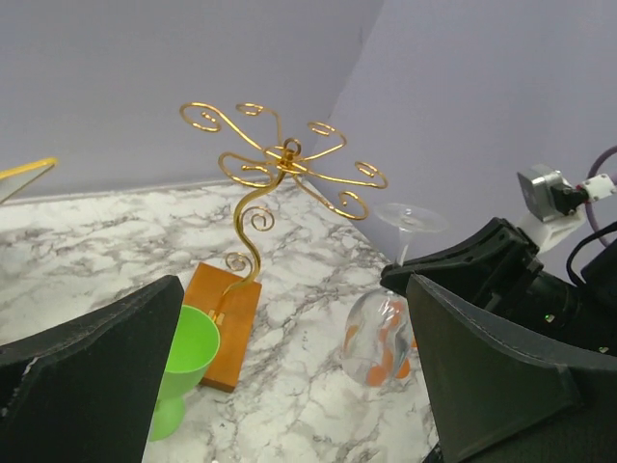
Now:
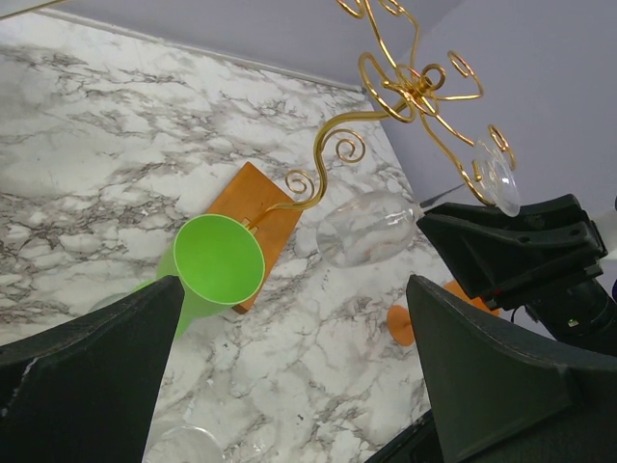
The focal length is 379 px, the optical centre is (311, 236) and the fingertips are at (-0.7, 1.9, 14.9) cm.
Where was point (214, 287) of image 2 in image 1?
[187, 360]
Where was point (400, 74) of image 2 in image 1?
[269, 154]
